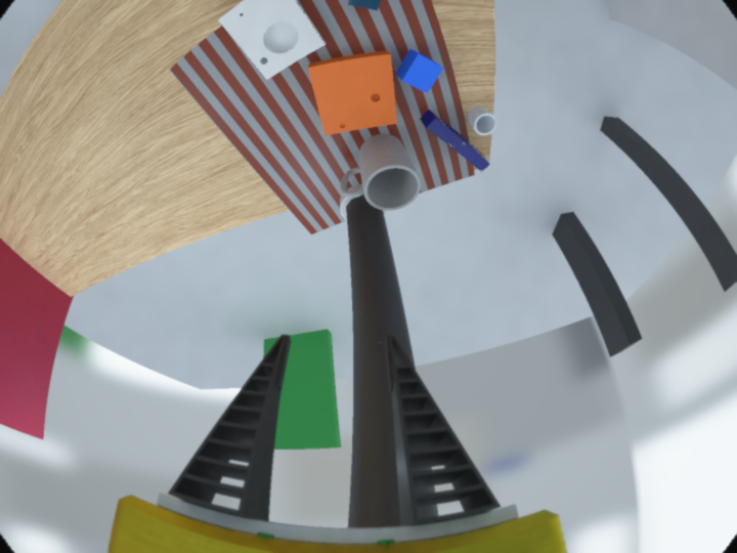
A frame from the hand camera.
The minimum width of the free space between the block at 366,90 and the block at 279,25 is 0.6 inches.
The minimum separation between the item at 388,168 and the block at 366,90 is 1.0 inches.
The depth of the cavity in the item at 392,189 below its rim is 3.7 inches.
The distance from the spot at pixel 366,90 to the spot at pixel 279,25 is 5.9 inches.
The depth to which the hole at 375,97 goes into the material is 0.3 inches.
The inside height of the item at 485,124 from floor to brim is 1.1 inches.
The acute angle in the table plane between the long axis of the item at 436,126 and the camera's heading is 50°.
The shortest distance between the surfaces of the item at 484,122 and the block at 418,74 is 3.9 inches.
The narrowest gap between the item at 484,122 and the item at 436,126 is 1.0 inches.
